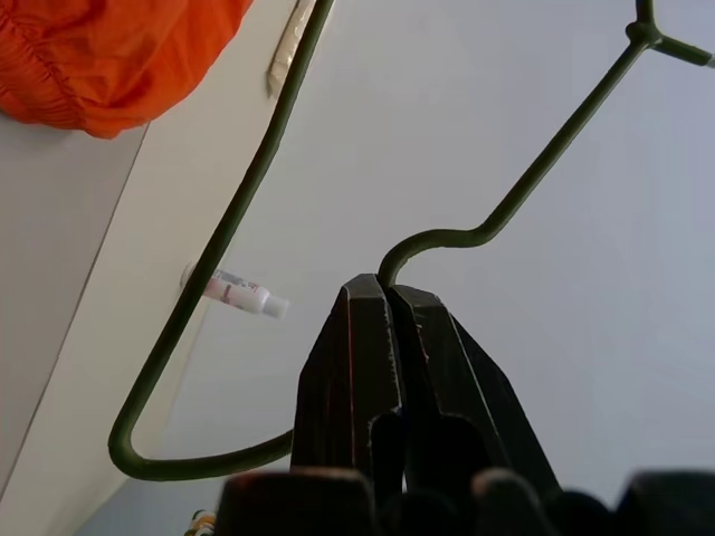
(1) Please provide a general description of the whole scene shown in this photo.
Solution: A dark gripper in the foreground is positioned at a bent green wire that resembles part of a clothes hanger. Behind it are plain pale surfaces, with a small white bottle or tube lying near the centre left. Gathered orange fabric is visible in the upper left corner.
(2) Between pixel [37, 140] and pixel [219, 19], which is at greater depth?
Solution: Pixel [219, 19]
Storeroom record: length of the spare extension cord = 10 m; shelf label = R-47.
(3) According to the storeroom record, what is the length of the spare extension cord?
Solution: 10 m
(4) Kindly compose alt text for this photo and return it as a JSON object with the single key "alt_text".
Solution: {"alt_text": "A dark gripper at a bent green wire, with orange fabric and a small white bottle against pale surfaces."}
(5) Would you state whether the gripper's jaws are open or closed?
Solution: The gripper's jaws are closed.
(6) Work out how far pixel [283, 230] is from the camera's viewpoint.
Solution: 679 mm
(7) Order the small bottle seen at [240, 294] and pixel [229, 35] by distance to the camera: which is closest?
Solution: Pixel [229, 35]
